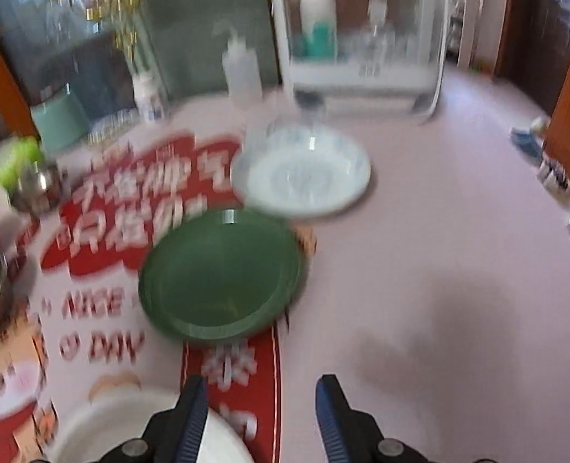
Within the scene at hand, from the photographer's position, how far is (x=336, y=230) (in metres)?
0.394

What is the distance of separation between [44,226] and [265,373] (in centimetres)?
44.5

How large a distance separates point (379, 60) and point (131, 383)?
53.8 centimetres

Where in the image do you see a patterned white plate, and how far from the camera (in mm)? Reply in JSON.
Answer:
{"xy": [302, 175], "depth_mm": 451}

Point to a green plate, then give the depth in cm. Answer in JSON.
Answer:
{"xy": [221, 274], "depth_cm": 35.8}

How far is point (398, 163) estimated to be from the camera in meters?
0.467

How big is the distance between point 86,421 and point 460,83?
296.7cm

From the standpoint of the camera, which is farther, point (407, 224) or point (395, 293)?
point (407, 224)

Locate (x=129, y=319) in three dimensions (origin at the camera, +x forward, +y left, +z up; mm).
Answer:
(338, 173, -93)

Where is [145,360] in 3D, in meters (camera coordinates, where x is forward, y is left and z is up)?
(0.305, 0.142, -0.128)

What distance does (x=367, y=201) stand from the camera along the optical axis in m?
0.421

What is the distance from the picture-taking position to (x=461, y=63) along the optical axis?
99.99 inches

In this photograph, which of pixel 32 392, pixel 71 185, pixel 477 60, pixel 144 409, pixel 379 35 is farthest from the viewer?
pixel 477 60

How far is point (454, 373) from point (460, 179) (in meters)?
0.286

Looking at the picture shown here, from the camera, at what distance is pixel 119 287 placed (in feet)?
1.206

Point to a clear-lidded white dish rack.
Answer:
(362, 31)

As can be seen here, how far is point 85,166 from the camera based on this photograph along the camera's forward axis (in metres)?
0.555

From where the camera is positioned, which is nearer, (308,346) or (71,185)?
(308,346)

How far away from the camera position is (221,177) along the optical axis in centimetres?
47.6

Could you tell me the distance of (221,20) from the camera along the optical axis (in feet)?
1.885
